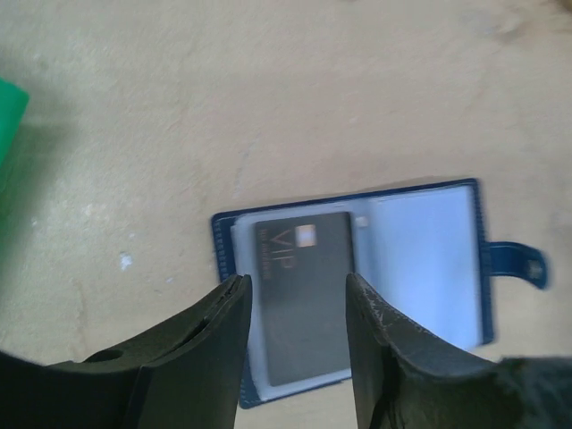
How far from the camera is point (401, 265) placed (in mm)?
207

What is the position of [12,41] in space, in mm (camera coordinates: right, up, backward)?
(-124, 79, -185)

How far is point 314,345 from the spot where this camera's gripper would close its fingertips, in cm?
6.8

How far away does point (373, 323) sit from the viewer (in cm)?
9.2

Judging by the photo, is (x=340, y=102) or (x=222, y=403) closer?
(x=222, y=403)

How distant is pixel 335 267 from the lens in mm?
201

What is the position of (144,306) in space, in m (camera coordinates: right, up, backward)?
(-0.070, -0.046, -0.197)

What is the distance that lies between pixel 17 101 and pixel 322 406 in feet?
0.67

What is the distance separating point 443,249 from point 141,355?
18.0 cm

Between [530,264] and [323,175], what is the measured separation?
0.13m

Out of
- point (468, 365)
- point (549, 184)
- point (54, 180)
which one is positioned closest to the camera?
point (468, 365)

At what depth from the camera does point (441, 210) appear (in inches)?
8.25

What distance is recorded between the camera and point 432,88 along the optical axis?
220 mm

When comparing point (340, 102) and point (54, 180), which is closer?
point (54, 180)

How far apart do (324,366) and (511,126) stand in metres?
0.18

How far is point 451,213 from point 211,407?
6.72 inches

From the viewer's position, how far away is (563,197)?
0.24m

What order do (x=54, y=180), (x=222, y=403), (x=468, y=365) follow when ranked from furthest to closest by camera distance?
(x=54, y=180), (x=222, y=403), (x=468, y=365)

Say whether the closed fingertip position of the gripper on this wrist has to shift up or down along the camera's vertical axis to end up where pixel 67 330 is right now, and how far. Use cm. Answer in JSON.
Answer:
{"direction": "down", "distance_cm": 2.9}

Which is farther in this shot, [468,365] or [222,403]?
[222,403]

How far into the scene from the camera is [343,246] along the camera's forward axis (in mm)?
201

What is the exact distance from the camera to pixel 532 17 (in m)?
0.23

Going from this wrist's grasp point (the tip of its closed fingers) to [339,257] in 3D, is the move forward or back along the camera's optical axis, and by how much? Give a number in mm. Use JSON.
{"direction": "forward", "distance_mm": 53}

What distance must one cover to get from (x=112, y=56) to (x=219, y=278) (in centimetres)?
12.0

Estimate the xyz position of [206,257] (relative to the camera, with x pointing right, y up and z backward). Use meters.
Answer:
(-0.041, -0.022, -0.201)

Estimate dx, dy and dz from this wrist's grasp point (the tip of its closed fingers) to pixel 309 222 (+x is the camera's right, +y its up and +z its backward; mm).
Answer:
(8, 22, -50)

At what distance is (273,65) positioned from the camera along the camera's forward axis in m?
0.20
